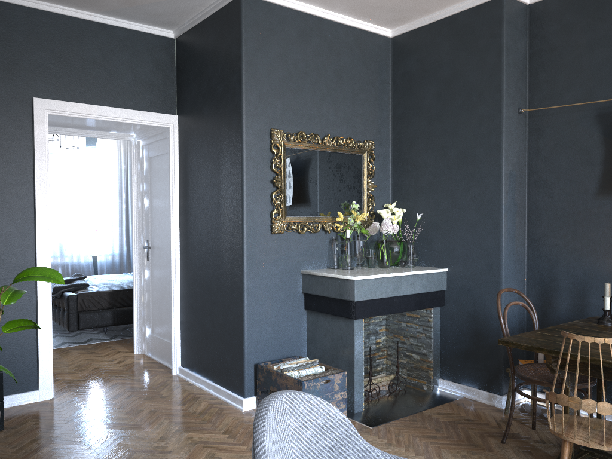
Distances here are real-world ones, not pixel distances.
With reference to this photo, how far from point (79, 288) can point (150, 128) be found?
227 centimetres

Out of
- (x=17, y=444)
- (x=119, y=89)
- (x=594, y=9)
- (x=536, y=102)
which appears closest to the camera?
(x=17, y=444)

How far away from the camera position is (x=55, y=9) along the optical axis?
13.2 ft

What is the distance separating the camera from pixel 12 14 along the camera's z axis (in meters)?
3.86

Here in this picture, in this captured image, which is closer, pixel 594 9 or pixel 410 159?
pixel 594 9

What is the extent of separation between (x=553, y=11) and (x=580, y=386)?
2601 mm

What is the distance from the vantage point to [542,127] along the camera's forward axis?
3868 mm

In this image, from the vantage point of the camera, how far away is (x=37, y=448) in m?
3.16

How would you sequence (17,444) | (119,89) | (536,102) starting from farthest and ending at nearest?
(119,89) → (536,102) → (17,444)

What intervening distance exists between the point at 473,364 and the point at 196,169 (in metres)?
2.67

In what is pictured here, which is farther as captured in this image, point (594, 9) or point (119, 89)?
point (119, 89)

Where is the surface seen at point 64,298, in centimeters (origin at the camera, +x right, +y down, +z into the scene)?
(-268, 67, 587)

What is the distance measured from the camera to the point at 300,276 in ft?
13.4

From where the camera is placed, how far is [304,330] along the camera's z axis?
13.5 ft

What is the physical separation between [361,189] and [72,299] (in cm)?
348

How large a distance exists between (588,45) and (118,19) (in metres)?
3.54

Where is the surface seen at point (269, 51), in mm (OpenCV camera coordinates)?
(-268, -1364, 3867)

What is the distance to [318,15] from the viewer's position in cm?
412

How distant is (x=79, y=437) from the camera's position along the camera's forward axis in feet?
10.9

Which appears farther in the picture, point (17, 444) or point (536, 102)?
point (536, 102)

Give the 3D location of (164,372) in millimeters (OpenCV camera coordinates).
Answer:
(-1272, 1207, 4749)

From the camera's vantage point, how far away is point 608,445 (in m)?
2.29

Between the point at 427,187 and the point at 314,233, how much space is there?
1.02 meters
